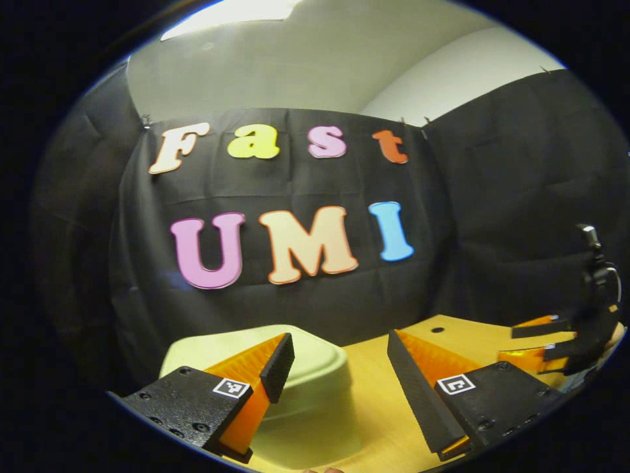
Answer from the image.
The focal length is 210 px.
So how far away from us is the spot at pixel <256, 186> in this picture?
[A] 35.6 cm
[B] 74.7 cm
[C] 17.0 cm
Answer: B
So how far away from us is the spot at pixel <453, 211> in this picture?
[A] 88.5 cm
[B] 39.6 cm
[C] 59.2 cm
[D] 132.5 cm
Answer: A
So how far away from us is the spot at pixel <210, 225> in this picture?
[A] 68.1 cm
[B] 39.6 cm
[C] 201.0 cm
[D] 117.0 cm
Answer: A
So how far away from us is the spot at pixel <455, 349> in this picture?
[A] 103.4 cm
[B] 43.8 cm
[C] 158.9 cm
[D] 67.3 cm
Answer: B
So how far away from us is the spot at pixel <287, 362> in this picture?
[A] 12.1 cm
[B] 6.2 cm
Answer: A
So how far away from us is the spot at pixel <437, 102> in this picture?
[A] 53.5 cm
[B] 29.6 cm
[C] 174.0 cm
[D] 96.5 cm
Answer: D
